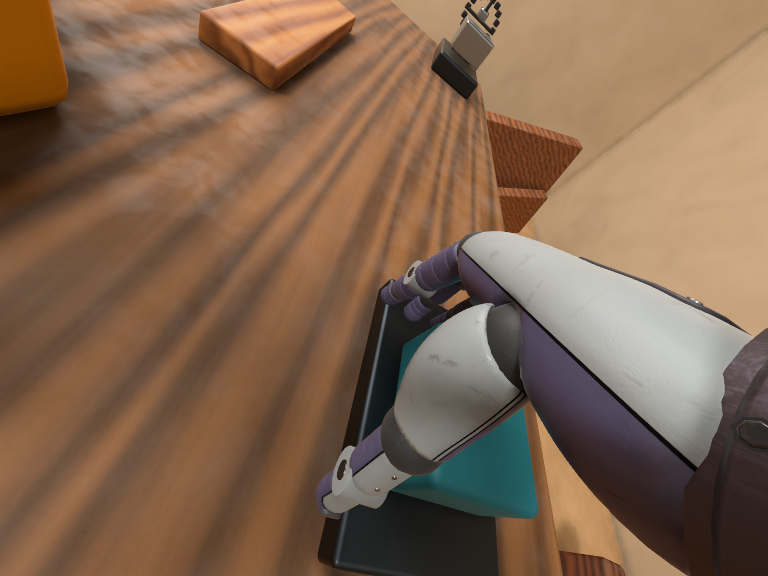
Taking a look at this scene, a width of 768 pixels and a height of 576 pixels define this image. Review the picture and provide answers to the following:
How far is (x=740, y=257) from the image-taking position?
1533 millimetres

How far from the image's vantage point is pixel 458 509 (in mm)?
186

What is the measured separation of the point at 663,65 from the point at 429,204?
3.079 meters

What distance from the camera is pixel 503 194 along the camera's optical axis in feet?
6.087

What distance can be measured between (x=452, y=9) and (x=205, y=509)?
2.992 metres

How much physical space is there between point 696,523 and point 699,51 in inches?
137.08

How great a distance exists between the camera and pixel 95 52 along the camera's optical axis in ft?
0.811

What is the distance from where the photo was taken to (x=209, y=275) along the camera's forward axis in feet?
0.678

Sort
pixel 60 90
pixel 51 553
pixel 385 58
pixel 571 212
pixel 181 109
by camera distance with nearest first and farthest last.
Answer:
pixel 51 553 < pixel 60 90 < pixel 181 109 < pixel 385 58 < pixel 571 212

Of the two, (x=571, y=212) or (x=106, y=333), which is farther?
(x=571, y=212)

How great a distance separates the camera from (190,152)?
249 mm

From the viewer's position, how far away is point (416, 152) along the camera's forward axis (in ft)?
1.635

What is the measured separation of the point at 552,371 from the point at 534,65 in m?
3.078

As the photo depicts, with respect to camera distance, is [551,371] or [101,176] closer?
[551,371]

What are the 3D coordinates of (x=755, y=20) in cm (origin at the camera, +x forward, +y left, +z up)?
(194.5, -247.0, 177.9)

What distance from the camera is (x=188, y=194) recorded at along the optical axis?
0.751 feet

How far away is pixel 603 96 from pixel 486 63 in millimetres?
993

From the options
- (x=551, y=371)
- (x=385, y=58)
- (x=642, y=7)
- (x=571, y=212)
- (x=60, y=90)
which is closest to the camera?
(x=551, y=371)

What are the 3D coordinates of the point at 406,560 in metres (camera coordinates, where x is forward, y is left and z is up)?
(0.163, -0.013, -0.151)

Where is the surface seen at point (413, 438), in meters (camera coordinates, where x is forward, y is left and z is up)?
(0.091, -0.009, -0.047)

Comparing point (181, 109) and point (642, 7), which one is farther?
point (642, 7)

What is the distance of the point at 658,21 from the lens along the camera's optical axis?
79.52 inches

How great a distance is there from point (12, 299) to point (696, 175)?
2935 mm
